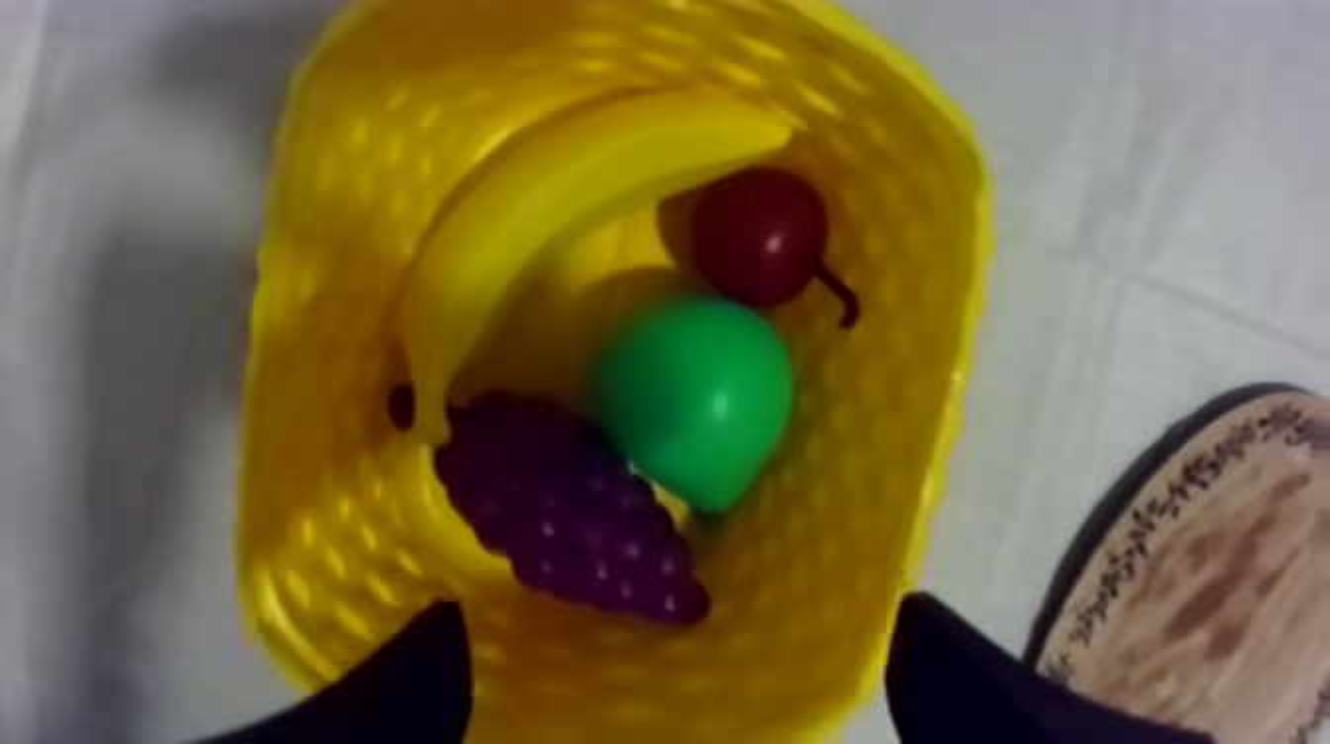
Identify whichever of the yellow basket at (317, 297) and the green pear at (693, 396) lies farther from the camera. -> The more distant is the green pear.
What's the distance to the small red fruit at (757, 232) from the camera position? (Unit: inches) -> 9.7 in, roughly.
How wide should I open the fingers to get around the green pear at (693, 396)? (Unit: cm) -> I'd say 6.6 cm.
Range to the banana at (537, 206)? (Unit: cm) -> 23.9 cm or so.
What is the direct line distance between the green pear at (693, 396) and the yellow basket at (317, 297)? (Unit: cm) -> Roughly 11.7 cm in a straight line.
